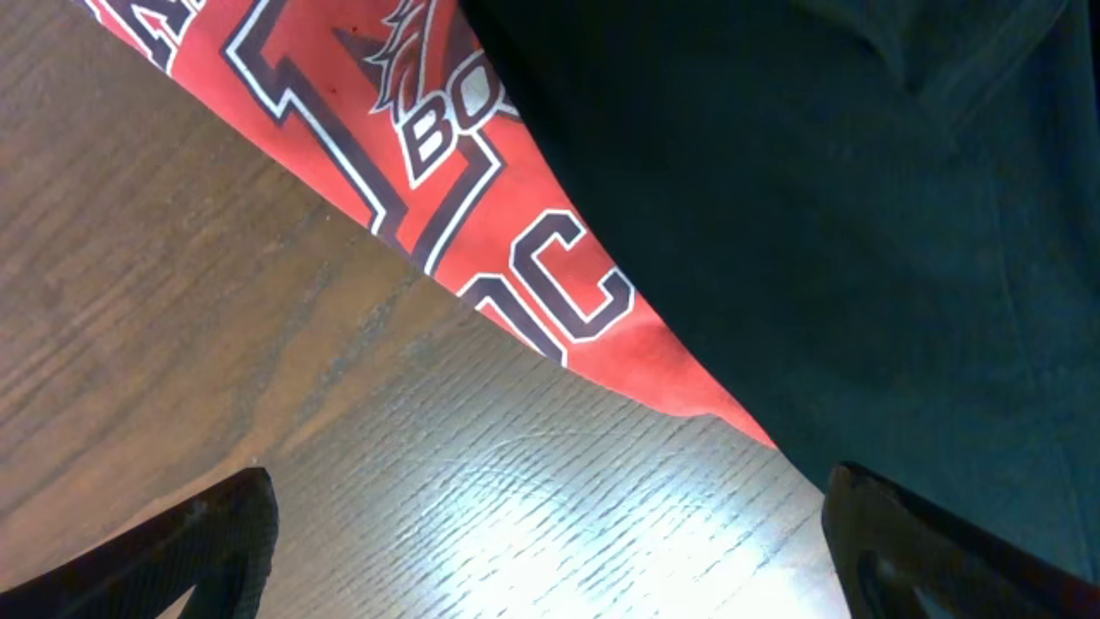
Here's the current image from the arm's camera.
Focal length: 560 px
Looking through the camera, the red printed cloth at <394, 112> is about 19.7 cm away.
